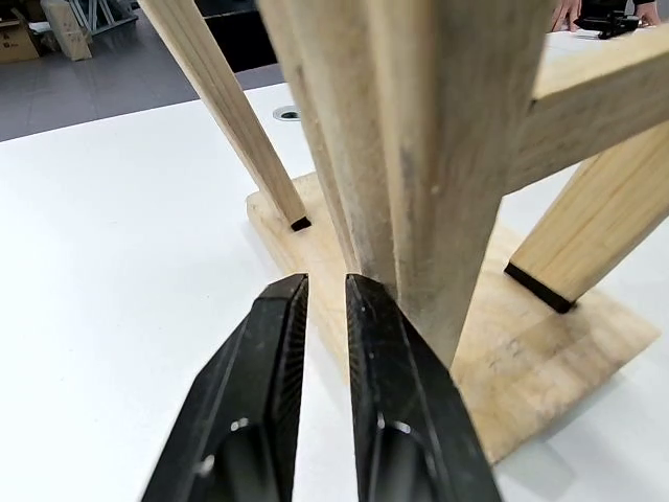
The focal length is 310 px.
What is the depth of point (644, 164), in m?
0.12
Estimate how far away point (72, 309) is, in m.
0.21
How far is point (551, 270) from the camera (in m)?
0.17
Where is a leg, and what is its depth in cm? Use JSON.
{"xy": [614, 201], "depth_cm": 13.2}
